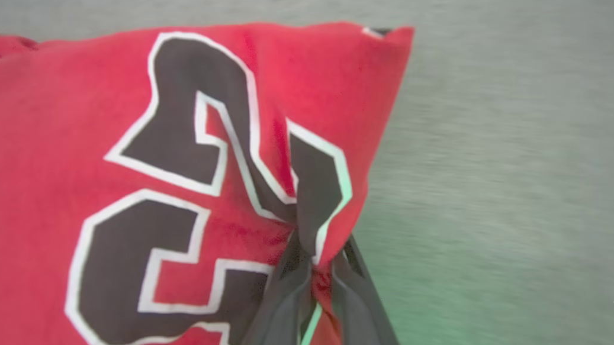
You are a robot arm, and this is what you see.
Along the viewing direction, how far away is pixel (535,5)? 15.7 cm
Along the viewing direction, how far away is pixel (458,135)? 13.7 cm
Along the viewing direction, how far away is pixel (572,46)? 14.8 cm
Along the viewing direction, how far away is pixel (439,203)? 13.2 cm
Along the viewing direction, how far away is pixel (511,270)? 12.4 cm
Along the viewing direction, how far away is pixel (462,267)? 12.6 cm
